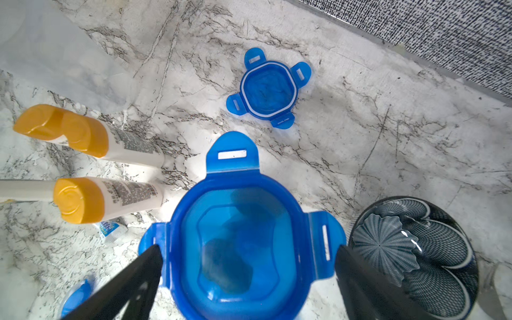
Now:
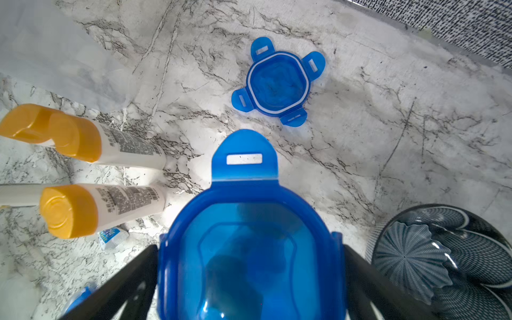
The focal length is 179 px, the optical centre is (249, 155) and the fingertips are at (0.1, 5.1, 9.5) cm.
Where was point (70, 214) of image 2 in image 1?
[81, 202]
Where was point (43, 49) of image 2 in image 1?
[47, 52]
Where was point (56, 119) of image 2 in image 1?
[69, 118]
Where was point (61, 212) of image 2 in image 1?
[73, 200]
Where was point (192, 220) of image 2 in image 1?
[192, 205]
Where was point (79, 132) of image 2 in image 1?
[89, 130]
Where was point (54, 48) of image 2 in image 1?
[58, 52]
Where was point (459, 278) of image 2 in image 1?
[425, 262]
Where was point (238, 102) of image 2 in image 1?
[232, 106]
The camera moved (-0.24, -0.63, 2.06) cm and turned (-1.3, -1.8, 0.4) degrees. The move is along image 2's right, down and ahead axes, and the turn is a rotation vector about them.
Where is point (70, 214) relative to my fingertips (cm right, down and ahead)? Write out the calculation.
Match in image 1: (81, 202)
Lens distortion: small
Without the rotation = (81, 202) rotated by (1.3, 1.8, -0.4) degrees = (92, 198)
Parallax in x = 92 - 70 = 22 px
Pixels from centre = 92 - 249 = -157 px
Depth = (focal length * move right - pixels from centre * move ahead) / parallax = (179 * (-0.24) - (-157) * 2.06) / 22 = (-42.96 - (-323.42)) / 22 = 280.46 / 22 = 12.7 cm
Right of the camera ~ -12.8 cm
Down from the camera ~ 3.9 cm
From the fingertips = (right, down, depth) - fingertips = (-12.8, 3.9, 12.7) - (0.1, 5.1, 9.5) = (-12.9, -1.2, 3.2) cm
Between the fingers? no
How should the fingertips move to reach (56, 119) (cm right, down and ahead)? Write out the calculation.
Match in image 1: (69, 118)
Lens distortion: small
Without the rotation = (69, 118) rotated by (1.3, 1.8, -0.4) degrees = (79, 116)
Parallax in x = 79 - 56 = 23 px
Pixels from centre = 79 - 249 = -170 px
Depth = (focal length * move right - pixels from centre * move ahead) / parallax = (179 * (-0.24) - (-170) * 2.06) / 23 = (-42.96 - (-350.2)) / 23 = 307.24 / 23 = 13.4 cm
Right of the camera ~ -14.5 cm
Down from the camera ~ -2.4 cm
From the fingertips = (right, down, depth) - fingertips = (-14.5, -2.4, 13.4) - (0.1, 5.1, 9.5) = (-14.6, -7.5, 3.9) cm
Between the fingers? no
